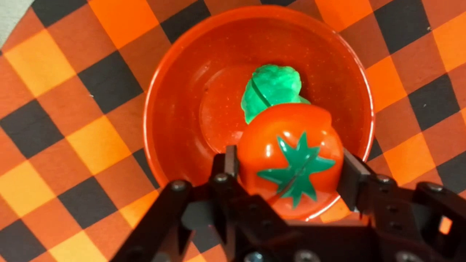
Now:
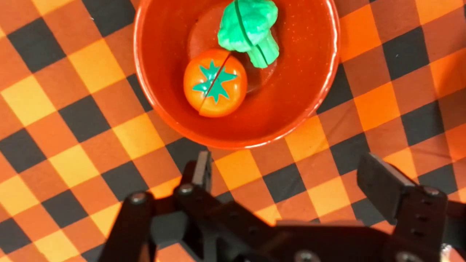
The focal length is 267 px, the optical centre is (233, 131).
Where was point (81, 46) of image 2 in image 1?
[80, 125]
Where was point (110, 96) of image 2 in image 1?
[115, 177]
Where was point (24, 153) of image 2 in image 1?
[19, 246]
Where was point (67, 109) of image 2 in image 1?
[66, 193]
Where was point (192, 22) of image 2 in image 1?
[202, 90]
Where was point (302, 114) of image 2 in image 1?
hidden
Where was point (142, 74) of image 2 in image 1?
[153, 159]
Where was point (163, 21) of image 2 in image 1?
[172, 96]
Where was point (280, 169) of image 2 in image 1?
hidden
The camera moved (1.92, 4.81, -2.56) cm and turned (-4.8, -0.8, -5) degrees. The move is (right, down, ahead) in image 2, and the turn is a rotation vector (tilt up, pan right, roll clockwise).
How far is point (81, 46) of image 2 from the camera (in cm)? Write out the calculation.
Same point in image 1: (80, 125)
Lens distortion: small
Corrected for the turn = (80, 125) rotated by (4.8, 0.8, 5) degrees = (86, 90)
Parallax in y = 90 - 46 = 44 px
Pixels from centre = 90 - 131 = -41 px
Depth = (focal length · move down - pixels from centre · move ahead) / parallax = (267 · 4.81 - (-41) · (-2.56)) / 44 = (1284.27 - 104.96) / 44 = 1179.31 / 44 = 26.8 cm
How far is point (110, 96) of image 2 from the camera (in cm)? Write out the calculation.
Same point in image 1: (115, 177)
Lens distortion: small
Corrected for the turn = (115, 177) rotated by (4.8, 0.8, 5) degrees = (118, 144)
Parallax in y = 144 - 96 = 48 px
Pixels from centre = 144 - 131 = 13 px
Depth = (focal length · move down - pixels from centre · move ahead) / parallax = (267 · 4.81 - 13 · (-2.56)) / 48 = (1284.27 - (-33.28)) / 48 = 1317.55 / 48 = 27.4 cm
